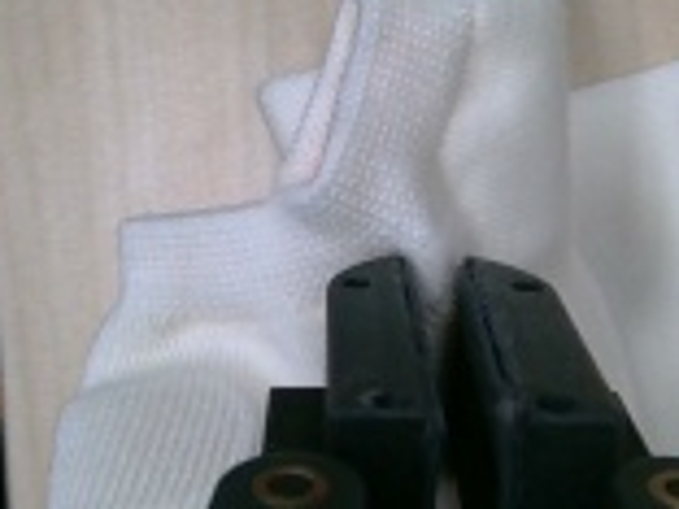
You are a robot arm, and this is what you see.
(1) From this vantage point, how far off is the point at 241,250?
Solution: Somewhere near 0.10 m.
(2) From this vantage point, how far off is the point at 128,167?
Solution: Somewhere near 0.18 m.
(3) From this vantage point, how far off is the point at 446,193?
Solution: Somewhere near 0.10 m.
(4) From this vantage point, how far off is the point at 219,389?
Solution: Somewhere near 0.10 m.
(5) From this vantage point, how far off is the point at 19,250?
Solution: Somewhere near 0.18 m.
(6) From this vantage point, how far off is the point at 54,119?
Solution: Somewhere near 0.18 m.
